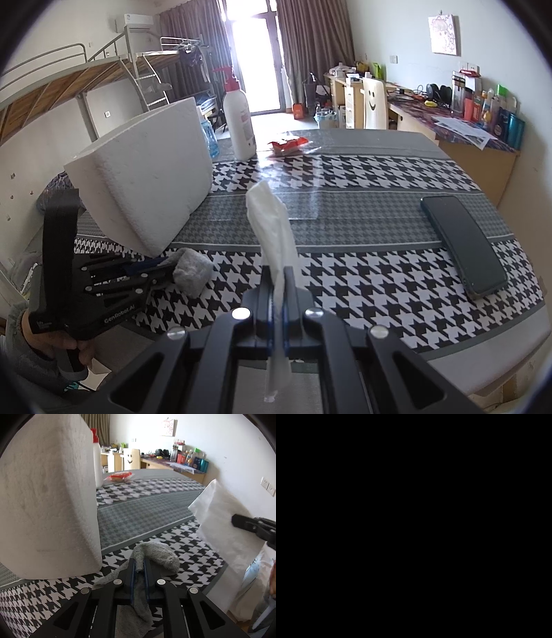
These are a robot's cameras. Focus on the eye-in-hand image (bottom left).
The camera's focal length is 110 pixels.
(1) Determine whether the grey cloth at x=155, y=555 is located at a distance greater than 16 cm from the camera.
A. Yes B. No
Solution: B
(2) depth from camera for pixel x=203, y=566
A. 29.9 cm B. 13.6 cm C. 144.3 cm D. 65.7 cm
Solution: B
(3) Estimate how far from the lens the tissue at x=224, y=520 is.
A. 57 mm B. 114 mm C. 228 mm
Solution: B
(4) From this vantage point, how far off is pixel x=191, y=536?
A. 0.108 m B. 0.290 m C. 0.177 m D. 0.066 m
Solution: C
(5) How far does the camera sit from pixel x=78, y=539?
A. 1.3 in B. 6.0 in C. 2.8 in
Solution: C
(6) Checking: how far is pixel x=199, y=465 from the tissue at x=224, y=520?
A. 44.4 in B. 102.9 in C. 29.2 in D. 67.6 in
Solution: A
